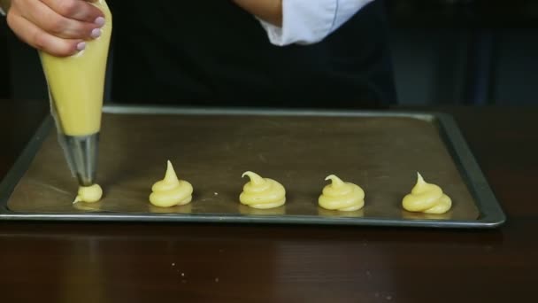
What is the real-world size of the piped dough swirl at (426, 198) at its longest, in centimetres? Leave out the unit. 4.2
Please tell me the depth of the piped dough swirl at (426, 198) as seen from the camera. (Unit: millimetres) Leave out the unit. 1136
